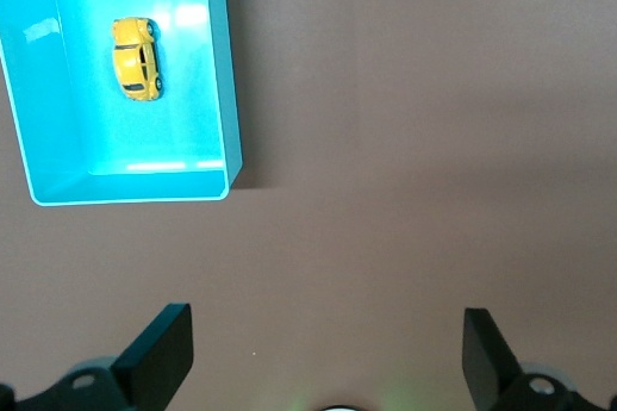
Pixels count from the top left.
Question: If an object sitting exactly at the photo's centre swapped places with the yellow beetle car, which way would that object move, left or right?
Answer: left

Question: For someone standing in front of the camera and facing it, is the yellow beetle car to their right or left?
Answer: right

